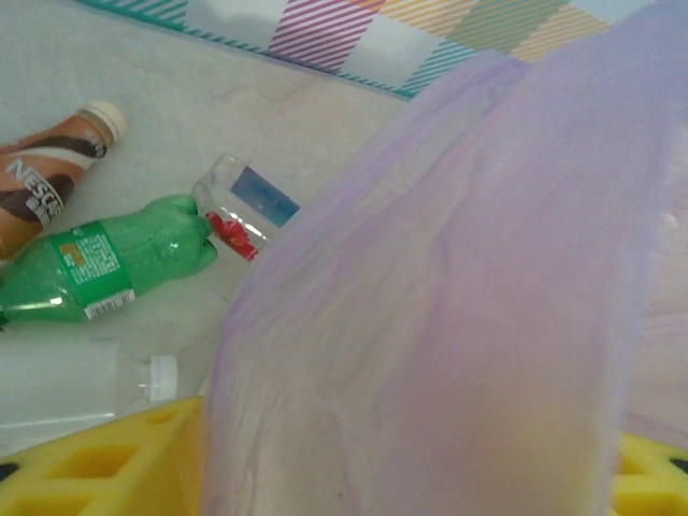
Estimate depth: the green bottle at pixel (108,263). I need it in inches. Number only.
10.6
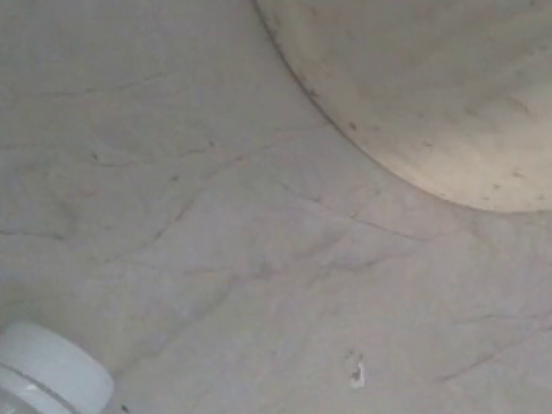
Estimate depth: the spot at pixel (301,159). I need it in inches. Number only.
10.7
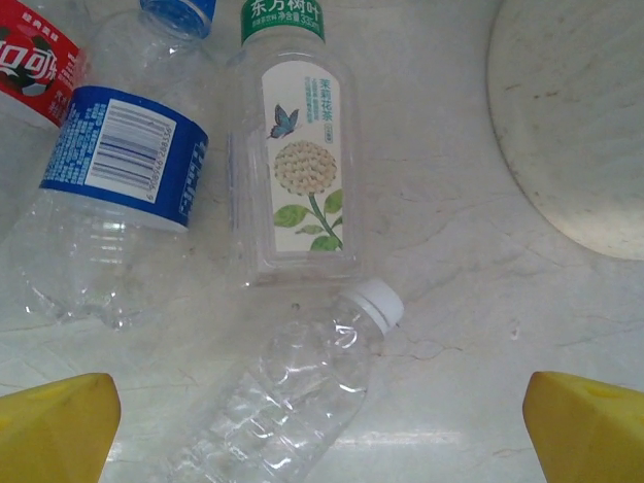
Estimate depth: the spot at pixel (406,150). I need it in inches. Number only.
9.2
